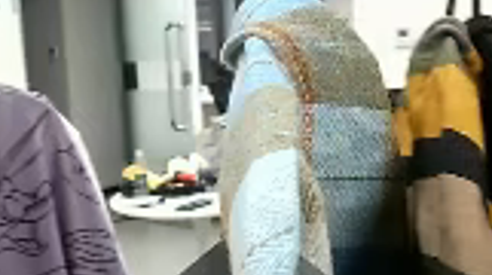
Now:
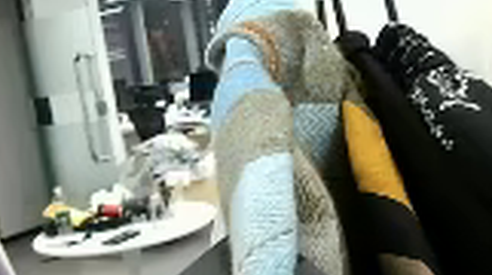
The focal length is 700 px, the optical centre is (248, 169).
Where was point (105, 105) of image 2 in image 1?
[190, 75]
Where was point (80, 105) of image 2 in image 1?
[166, 73]
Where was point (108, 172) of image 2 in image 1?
[186, 140]
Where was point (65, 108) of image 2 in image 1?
[151, 75]
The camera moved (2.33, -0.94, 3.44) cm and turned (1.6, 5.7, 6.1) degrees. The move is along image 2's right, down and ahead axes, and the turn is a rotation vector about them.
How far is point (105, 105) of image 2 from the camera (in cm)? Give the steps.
In image 1: (190, 75)
Lens distortion: small
With the camera's turn undone = (190, 75) rotated by (-1.6, -5.7, -6.1) degrees = (111, 104)
Parallax in x = 111 - 105 = 6 px, too small to triangulate
Depth ~ 461.8 cm
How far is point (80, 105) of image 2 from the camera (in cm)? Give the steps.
In image 1: (166, 73)
Lens distortion: small
With the camera's turn undone = (166, 73) rotated by (-1.6, -5.7, -6.1) degrees = (86, 104)
Parallax in x = 86 - 80 = 6 px, too small to triangulate
Depth ~ 463.9 cm
